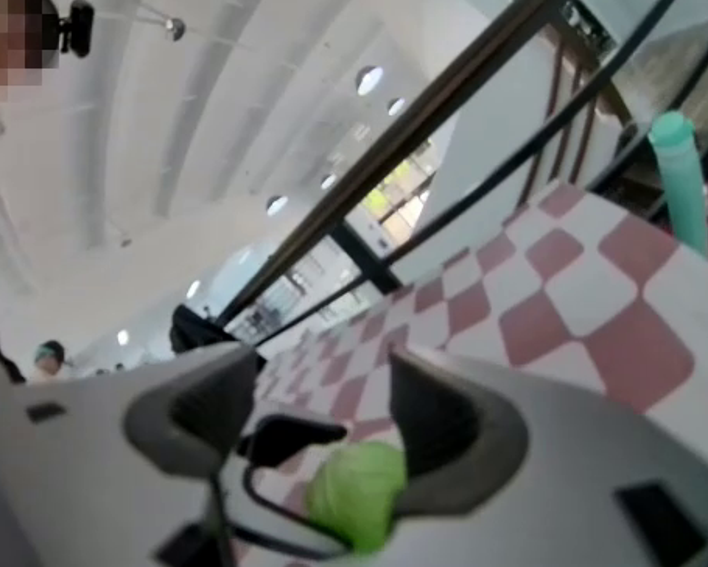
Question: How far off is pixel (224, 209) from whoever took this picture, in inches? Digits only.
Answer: 213.5

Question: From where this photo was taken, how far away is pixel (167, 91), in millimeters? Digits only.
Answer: 1867

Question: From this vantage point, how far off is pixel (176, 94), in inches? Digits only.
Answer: 80.1

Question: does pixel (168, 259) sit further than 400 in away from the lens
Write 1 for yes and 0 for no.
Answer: 0

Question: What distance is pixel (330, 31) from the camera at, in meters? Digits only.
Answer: 2.798

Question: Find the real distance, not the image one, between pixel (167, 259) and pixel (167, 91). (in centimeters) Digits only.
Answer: 353.4

